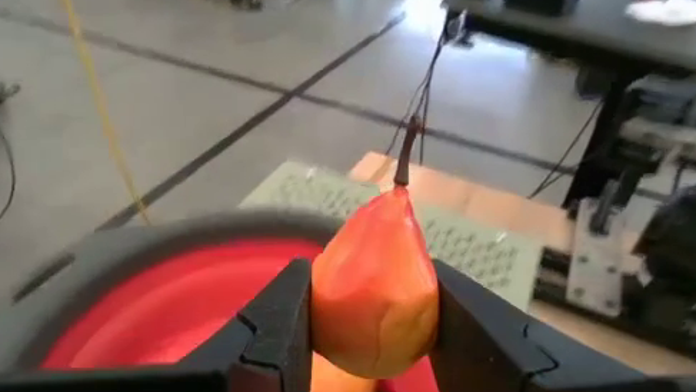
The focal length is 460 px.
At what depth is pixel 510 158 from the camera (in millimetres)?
2319

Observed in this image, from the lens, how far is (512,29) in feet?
2.773

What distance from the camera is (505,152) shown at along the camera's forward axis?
234.7 centimetres

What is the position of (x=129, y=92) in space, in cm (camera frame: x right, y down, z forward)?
(-126.3, -59.7, 259.9)

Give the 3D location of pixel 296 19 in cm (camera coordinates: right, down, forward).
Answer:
(-40.7, -138.0, 359.4)

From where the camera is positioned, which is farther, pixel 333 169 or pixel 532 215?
pixel 333 169

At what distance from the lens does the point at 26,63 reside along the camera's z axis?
2.825 metres

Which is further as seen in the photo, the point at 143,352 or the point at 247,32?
the point at 247,32

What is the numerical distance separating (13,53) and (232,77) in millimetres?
1553

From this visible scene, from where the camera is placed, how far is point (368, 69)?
9.635ft

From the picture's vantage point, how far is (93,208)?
182.0 cm

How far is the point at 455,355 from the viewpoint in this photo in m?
0.084

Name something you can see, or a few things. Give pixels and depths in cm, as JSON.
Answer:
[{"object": "small orange pear-shaped fruit", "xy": [375, 281], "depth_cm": 8.6}]

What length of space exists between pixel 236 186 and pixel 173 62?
1420mm

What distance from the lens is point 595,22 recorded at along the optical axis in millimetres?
802

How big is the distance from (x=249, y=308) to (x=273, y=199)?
314mm

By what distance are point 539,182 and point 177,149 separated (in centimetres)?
170.4

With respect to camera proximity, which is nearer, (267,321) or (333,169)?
(267,321)
